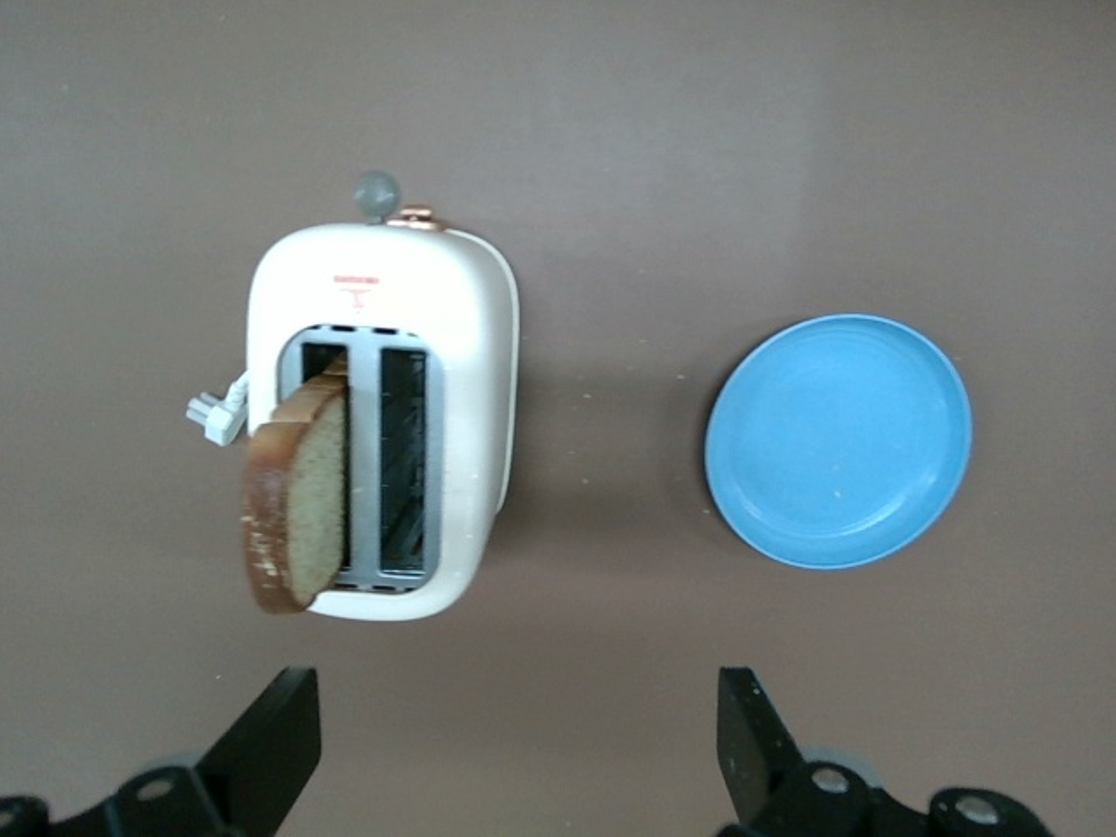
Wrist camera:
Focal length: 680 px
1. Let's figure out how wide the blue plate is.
~7.8 in
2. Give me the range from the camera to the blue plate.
~20.5 in
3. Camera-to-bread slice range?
~12.0 in
